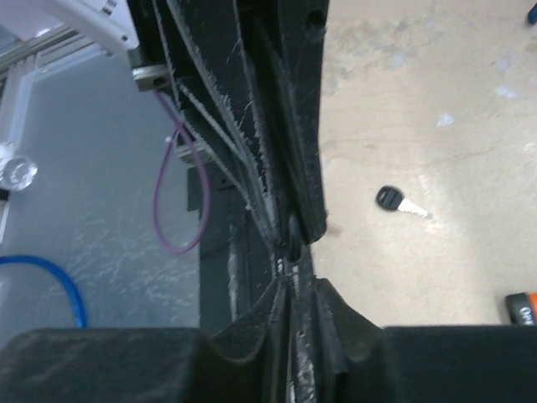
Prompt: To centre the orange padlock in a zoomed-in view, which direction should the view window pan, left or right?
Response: Right.

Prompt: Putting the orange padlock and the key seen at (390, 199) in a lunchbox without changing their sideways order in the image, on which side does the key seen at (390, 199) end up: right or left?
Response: Left.

